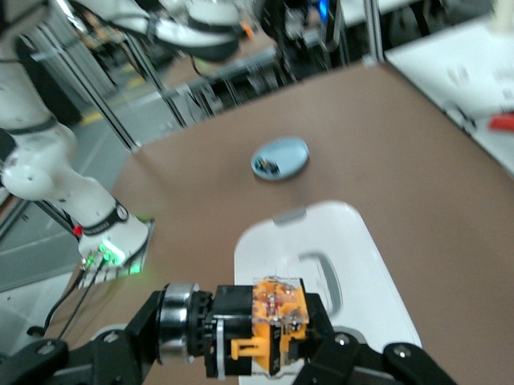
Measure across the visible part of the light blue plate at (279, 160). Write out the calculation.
True size ≈ 17.6 cm
Edges: (254, 170), (307, 148)
Size in pixels = √((307 - 254)² + (170 - 148)²) = 57 px
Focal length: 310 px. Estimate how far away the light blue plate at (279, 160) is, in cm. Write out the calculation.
Distance from the camera = focal length × true size / size in pixels = 310 × 17.6 / 57 = 95.7 cm
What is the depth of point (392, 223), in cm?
67.6
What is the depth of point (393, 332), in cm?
42.4
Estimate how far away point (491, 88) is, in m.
0.88
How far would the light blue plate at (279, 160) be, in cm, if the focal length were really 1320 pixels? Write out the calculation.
Distance from the camera = focal length × true size / size in pixels = 1320 × 17.6 / 57 = 407.6 cm
